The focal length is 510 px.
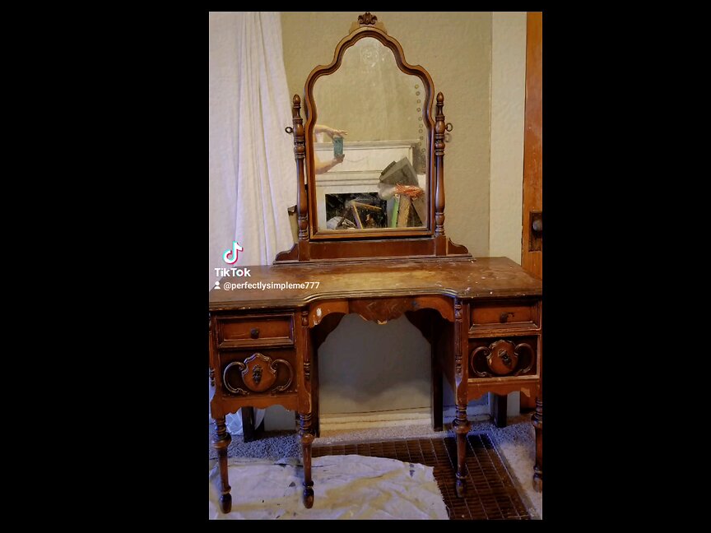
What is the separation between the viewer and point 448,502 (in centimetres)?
188

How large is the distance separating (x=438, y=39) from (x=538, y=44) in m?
0.43

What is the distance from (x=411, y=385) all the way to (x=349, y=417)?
339 millimetres

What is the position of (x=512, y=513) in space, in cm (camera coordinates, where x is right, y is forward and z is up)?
(56, 180, -88)

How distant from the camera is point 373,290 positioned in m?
1.75

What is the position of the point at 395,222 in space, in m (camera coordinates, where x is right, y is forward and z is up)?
(0.17, 2.20, 0.19)

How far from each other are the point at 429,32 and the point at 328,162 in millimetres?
703

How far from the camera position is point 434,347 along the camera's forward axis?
237cm

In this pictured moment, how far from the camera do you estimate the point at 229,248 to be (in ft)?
7.47

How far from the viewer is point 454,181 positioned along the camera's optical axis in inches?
89.2

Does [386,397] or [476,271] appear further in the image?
[386,397]

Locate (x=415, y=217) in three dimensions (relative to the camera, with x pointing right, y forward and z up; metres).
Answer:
(0.26, 2.20, 0.21)

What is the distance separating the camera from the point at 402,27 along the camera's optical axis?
2146mm

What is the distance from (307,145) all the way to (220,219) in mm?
507

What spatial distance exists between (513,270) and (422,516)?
38.6 inches

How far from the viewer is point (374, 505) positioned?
1.87 metres

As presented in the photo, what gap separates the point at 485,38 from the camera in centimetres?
218

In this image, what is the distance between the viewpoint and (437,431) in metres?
2.39

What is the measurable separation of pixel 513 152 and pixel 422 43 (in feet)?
2.02
